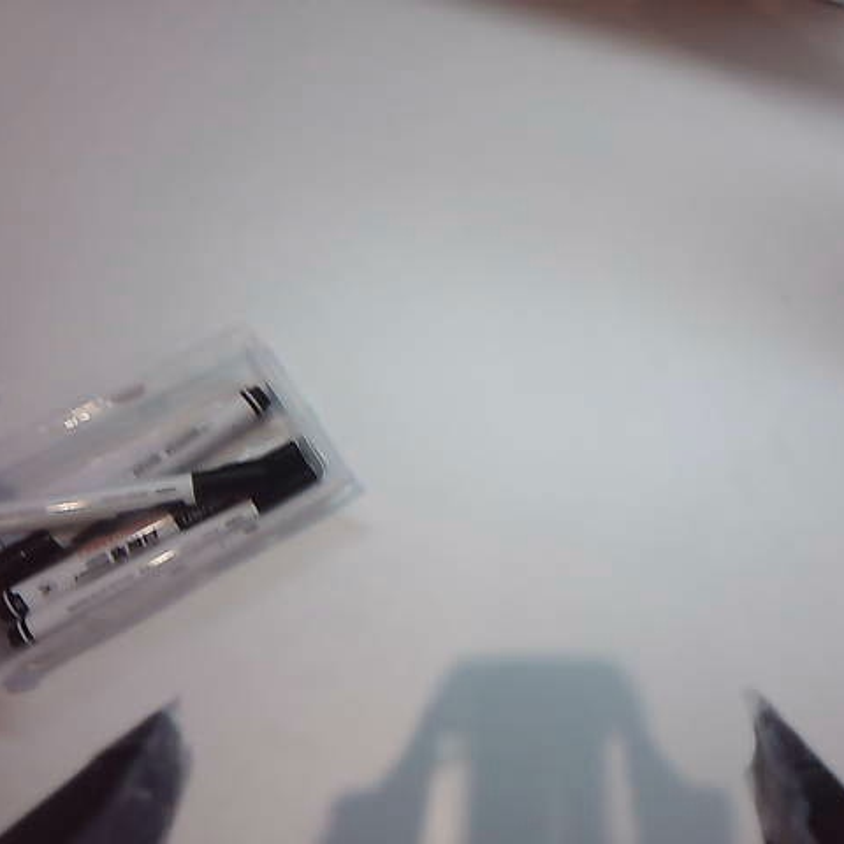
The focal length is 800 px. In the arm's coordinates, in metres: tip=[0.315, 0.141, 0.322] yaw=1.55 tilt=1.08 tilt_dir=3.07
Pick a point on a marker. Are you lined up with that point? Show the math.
Marker: at (240, 519)
Where the gripper would land, going straight down: (453, 839)
Offset right in the picture: about -0.112 m
Offset up in the picture: about 0.130 m
Picture right, in the arm's axes = (cos(yaw), sin(yaw)) = (cos(1.55), sin(1.55)) = (0.021, 1.000)
Picture up, in the arm's axes = (-sin(yaw), cos(yaw)) = (-1.000, 0.021)
Move = offset right * picture right + offset up * picture up = -0.112 * (0.021, 1.000) + 0.130 * (-1.000, 0.021) = (-0.132, -0.109) m
New position = tip + move = (0.315, 0.141) + (-0.132, -0.109) = (0.183, 0.032) m
Distance to move = sqrt((-0.132)^2 + (-0.109)^2) = 0.171 m
Lined up (within 0.02 m)? 0.171 >= 0.02, so no
